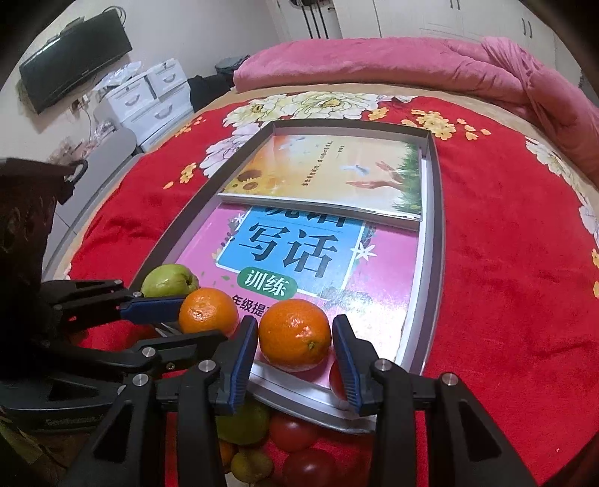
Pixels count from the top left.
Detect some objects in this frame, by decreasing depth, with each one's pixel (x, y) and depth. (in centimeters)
- gray rectangular tray: [290, 394], 12.6 cm
- red tomato: [336, 385], 10.7 cm
- red tomato: [289, 434], 10.3 cm
- green fruit: [249, 425], 10.1 cm

